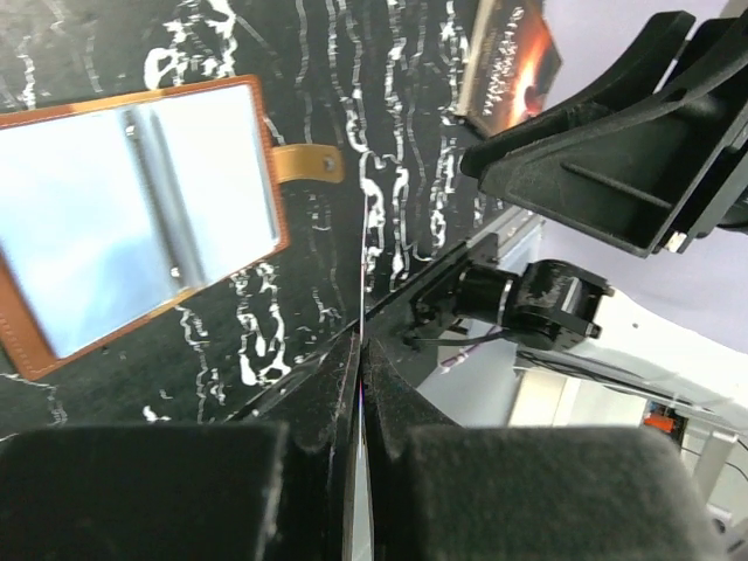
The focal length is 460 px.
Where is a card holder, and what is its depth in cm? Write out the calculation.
Position in the image: (142, 198)
Opposite edges: (94, 100), (193, 294)
Span in pixels = √((193 - 94)² + (294 - 100)²) = 218 px
Actual span ≈ 10.1 cm
Depth = focal length · actual span / span in pixels = 460 · 10.1 / 218 = 21.3 cm
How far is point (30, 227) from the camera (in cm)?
18.0
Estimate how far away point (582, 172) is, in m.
0.193
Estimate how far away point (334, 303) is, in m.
0.360
